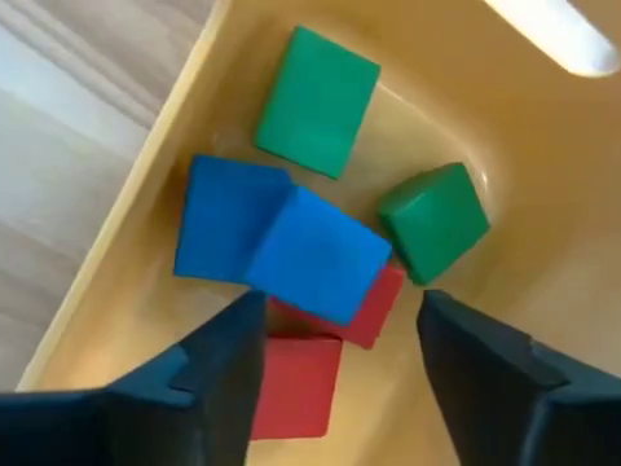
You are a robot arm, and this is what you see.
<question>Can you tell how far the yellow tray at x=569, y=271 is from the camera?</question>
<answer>13.3 centimetres.</answer>
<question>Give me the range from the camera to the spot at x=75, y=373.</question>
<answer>14.3 centimetres.</answer>
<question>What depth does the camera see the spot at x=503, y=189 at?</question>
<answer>16.5 centimetres.</answer>
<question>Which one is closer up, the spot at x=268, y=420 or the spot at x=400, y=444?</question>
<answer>The spot at x=268, y=420.</answer>
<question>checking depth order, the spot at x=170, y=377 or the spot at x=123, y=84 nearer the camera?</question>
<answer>The spot at x=170, y=377.</answer>
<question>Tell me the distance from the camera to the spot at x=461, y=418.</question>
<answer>8.2 centimetres.</answer>
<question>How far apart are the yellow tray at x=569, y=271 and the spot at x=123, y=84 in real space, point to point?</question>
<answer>15.6 centimetres.</answer>
